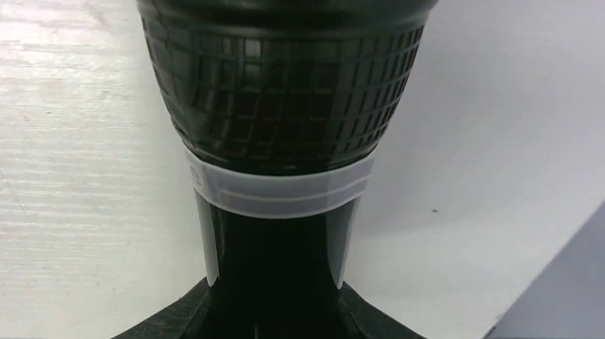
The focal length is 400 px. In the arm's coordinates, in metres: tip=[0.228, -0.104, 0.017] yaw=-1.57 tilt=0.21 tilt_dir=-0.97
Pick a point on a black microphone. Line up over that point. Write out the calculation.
Black microphone: pixel (280, 89)
Where the gripper would land: (273, 277)
Gap right in the picture ~ -0.004 m
Gap up in the picture ~ 0.089 m
Picture right, in the arm's axes = (cos(yaw), sin(yaw)) = (cos(-1.57), sin(-1.57)) = (0.001, -1.000)
Picture up, in the arm's axes = (-sin(yaw), cos(yaw)) = (1.000, 0.001)
Move = gap right * picture right + gap up * picture up = -0.004 * (0.001, -1.000) + 0.089 * (1.000, 0.001) = (0.089, 0.004) m
Goal = tip + move = (0.228, -0.104) + (0.089, 0.004) = (0.317, -0.100) m
Distance to move = sqrt(0.089**2 + 0.004**2) = 0.089 m
Lined up to begin with (within 0.02 m)? 0.089 >= 0.02, so no
